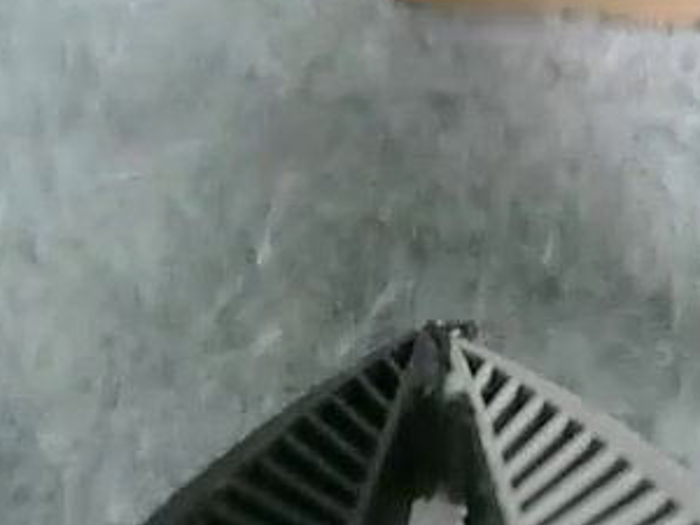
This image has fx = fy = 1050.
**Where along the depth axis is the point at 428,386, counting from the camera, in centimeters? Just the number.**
12.0

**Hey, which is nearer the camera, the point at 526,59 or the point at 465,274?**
point at 465,274

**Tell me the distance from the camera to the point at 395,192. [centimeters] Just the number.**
27.8

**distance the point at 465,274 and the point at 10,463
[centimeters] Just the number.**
10.9

